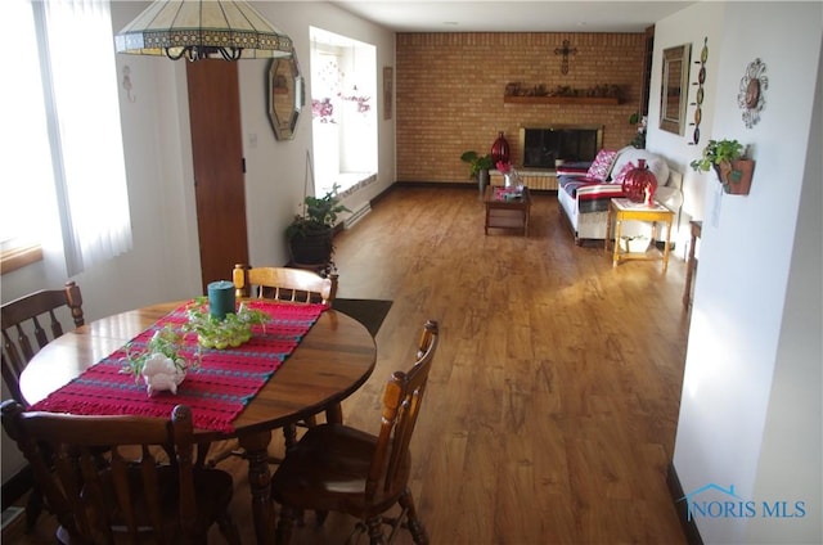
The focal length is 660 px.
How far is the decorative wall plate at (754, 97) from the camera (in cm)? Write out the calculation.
Opposite edges: (757, 58), (748, 128)
True size ≈ 20.0 cm
Size in pixels = √((757 − 748)² + (128 − 58)²) = 71 px
Depth = focal length × true size ÷ size in pixels = 660 × 20.0 ÷ 71 = 185.9 cm
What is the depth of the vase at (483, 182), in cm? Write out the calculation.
Opposite edges: (484, 169), (482, 196)
True size ≈ 38.1 cm
Size in pixels = √((484 − 482)² + (196 − 169)²) = 27 px
Depth = focal length × true size ÷ size in pixels = 660 × 38.1 ÷ 27 = 931.3 cm
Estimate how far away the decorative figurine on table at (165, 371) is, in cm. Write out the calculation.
Opposite edges: (140, 373), (185, 373)
True size ≈ 11.4 cm
Size in pixels = 185 − 140 = 45 px
Depth = focal length × true size ÷ size in pixels = 660 × 11.4 ÷ 45 = 167.2 cm
